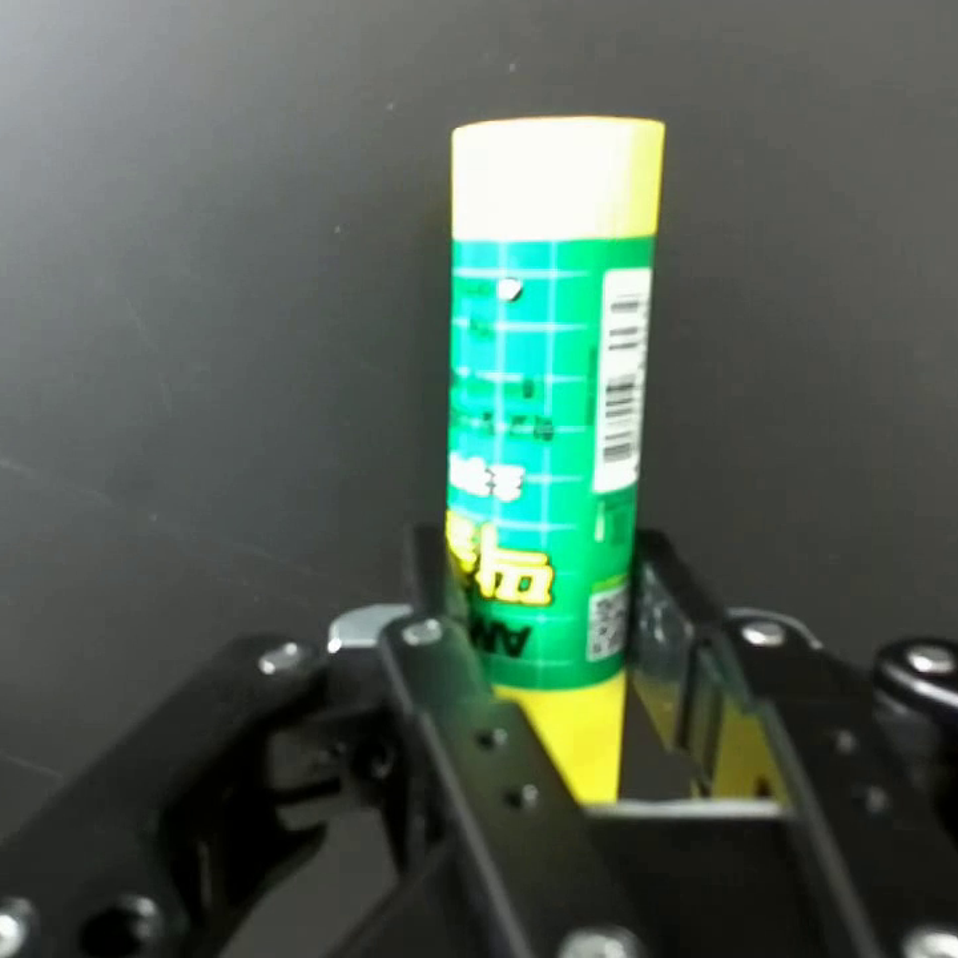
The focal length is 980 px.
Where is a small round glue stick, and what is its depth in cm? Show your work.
Pixel: (547, 411)
Edges: (447, 452), (640, 462)
Apparent size = sqrt((640 - 447)^2 + (462 - 452)^2) = 193 px
Physical size: about 3.0 cm
Distance = focal length * physical size / apparent size = 980 * 3.0 / 193 = 15.2 cm
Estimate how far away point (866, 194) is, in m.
0.179
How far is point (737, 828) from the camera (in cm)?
9.5
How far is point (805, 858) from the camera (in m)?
0.086
